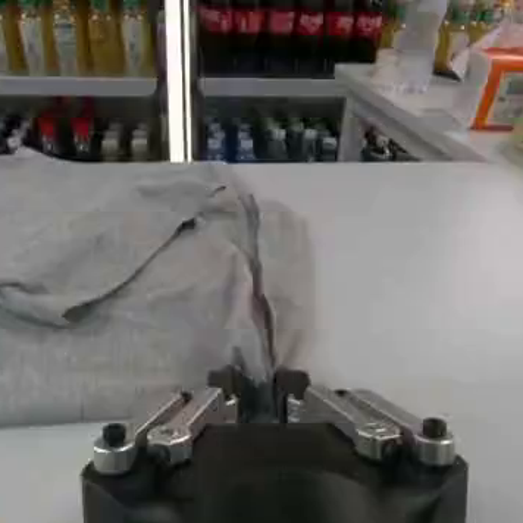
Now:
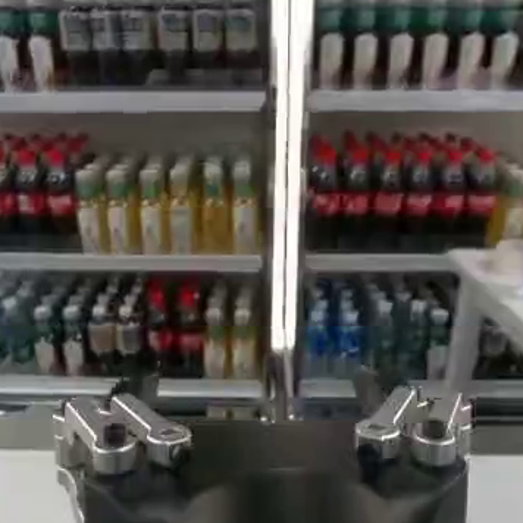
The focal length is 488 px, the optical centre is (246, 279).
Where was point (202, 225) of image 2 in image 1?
[89, 44]
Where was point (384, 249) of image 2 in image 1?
[277, 72]
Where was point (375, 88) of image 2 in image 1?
out of view
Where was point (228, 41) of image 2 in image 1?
out of view
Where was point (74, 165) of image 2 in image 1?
out of view
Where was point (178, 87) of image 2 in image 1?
out of view
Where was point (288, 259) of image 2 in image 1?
[180, 74]
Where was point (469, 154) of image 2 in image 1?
out of view
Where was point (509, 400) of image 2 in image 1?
hidden
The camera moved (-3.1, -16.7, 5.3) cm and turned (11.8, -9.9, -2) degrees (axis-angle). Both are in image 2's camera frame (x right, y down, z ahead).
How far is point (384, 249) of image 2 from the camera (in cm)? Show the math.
Match in image 1: (277, 72)
Lens distortion: small
Without the rotation = (277, 72) rotated by (-11.8, 9.9, 2) degrees = (364, 181)
Shift in y = 181 − 249 = -68 px
Pixels from centre = 181 − 279 = -98 px
Depth = (focal length × move down − pixels from centre × move ahead) ÷ shift = (488 × (-16.7) − (-98) × 5.3) ÷ (-68) = (-8149.6 − (-519.4)) ÷ (-68) = -7630.2 ÷ (-68) = 112.2 cm
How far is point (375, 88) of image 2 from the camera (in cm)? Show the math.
Match in image 1: out of view, so can't triangulate
Depth by eye ≈ 105.0 cm
